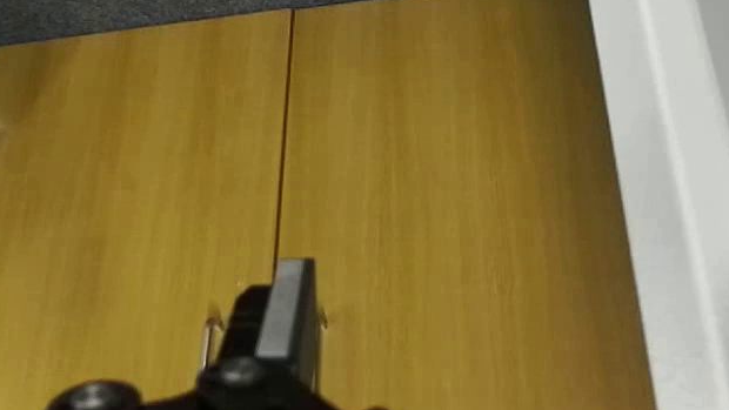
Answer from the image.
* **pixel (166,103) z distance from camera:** 1861 millimeters.
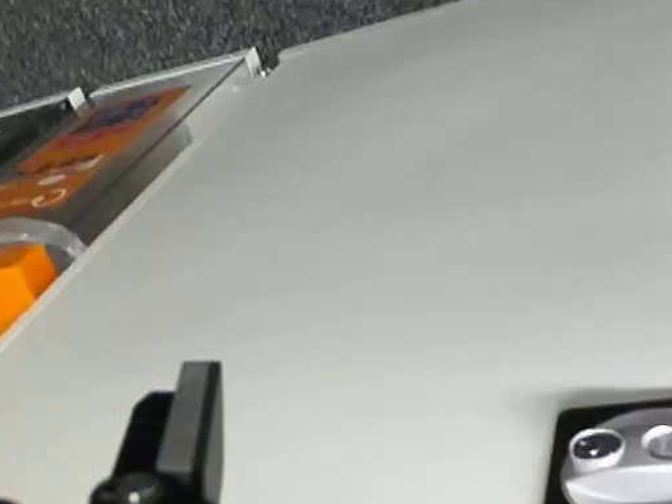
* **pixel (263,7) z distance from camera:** 1398 millimeters.
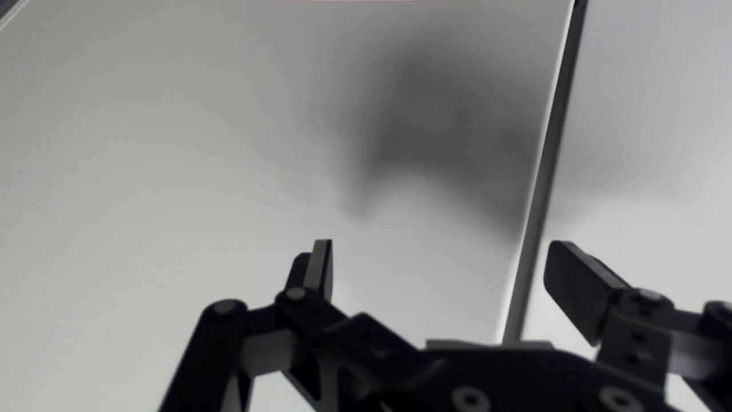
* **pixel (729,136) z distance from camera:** 202 millimeters.
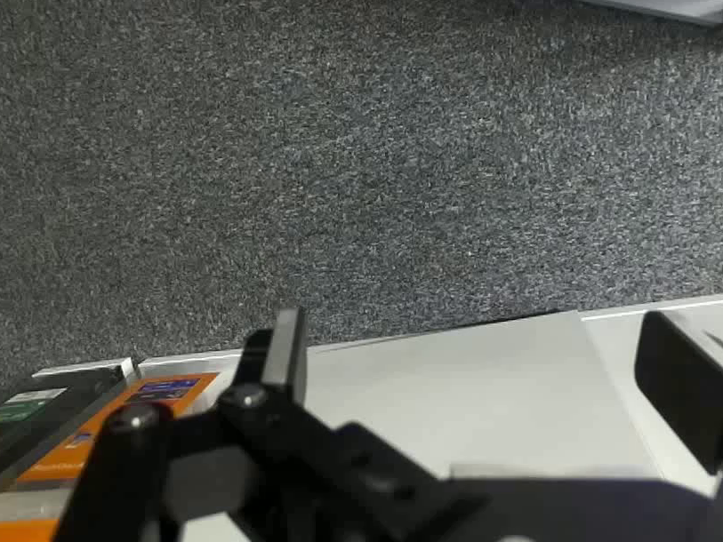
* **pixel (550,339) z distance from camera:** 1114 millimeters.
